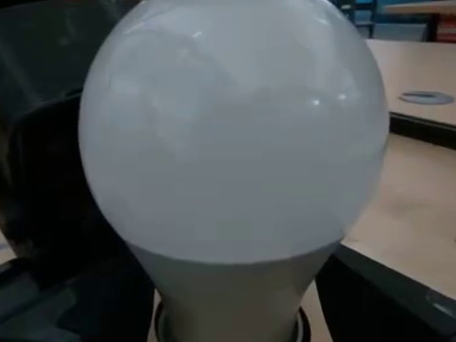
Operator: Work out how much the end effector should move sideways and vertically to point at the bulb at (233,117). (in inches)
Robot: 0.2 inches left, 1.8 inches up
